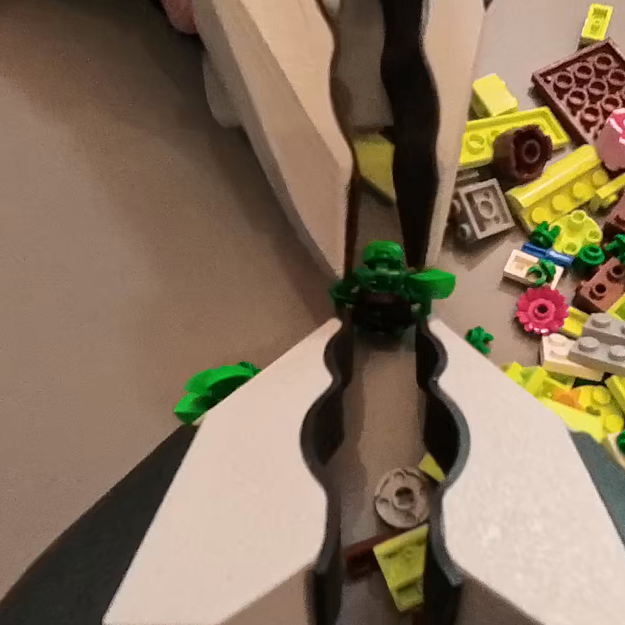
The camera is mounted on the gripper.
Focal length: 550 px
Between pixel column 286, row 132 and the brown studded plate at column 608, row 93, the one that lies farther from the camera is the brown studded plate at column 608, row 93.
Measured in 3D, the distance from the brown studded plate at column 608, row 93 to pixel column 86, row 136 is 18.3 centimeters.
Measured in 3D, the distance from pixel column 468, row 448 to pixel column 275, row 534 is 3.4 centimeters.
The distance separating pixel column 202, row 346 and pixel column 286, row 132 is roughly 7.7 centimeters.
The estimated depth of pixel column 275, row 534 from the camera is 7.4 centimeters.
